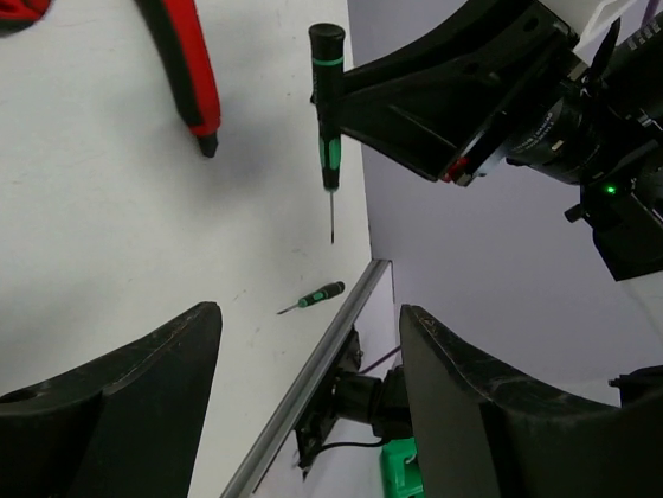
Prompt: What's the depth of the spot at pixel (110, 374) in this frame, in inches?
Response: Approximately 3.4 inches.

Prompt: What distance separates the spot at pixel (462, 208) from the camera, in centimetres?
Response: Approximately 74.4 centimetres.

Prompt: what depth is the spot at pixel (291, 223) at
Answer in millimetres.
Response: Approximately 497 millimetres.

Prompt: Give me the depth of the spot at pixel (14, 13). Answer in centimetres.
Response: Approximately 20.4 centimetres.

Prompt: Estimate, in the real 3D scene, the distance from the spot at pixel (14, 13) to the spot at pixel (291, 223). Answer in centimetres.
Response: Approximately 31.8 centimetres.

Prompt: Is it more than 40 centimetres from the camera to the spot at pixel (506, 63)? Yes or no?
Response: No.

